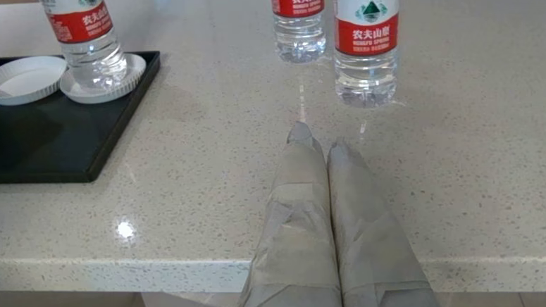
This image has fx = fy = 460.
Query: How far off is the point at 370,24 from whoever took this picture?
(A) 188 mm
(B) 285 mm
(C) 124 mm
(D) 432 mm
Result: (D) 432 mm
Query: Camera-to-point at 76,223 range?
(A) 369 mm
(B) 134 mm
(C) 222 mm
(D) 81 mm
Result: (A) 369 mm
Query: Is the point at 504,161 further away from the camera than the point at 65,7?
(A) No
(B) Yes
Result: (A) No
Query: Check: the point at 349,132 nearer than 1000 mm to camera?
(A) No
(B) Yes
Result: (B) Yes
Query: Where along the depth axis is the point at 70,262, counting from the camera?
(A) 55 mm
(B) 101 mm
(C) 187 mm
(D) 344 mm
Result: (D) 344 mm
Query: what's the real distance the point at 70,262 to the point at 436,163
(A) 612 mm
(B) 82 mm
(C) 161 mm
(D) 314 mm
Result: (D) 314 mm
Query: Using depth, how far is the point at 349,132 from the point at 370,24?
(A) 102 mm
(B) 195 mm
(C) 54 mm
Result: (A) 102 mm
